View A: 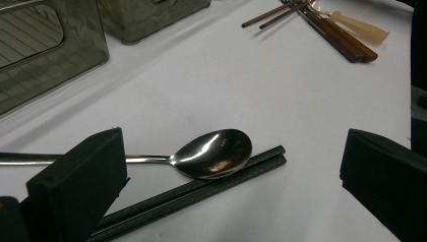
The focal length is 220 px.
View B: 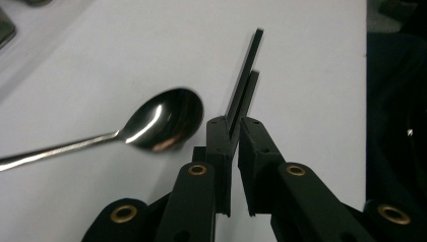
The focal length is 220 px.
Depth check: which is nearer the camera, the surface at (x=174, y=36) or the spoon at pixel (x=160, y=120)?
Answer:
spoon at pixel (x=160, y=120)
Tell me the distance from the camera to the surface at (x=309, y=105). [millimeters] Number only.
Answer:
164
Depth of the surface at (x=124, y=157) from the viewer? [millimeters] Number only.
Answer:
131
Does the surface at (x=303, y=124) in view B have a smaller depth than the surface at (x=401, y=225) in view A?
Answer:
No
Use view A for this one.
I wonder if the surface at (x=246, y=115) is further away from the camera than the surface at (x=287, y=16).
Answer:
No
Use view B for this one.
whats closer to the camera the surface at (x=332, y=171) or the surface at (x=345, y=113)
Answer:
surface at (x=332, y=171)
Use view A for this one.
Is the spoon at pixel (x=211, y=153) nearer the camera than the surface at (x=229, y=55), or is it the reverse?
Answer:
spoon at pixel (x=211, y=153)
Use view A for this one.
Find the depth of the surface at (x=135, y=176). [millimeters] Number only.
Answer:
139
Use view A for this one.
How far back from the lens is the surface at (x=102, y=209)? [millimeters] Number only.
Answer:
71
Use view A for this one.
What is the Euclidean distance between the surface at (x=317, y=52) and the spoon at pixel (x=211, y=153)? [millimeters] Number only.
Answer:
213
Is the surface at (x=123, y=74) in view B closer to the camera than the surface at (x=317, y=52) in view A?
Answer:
Yes
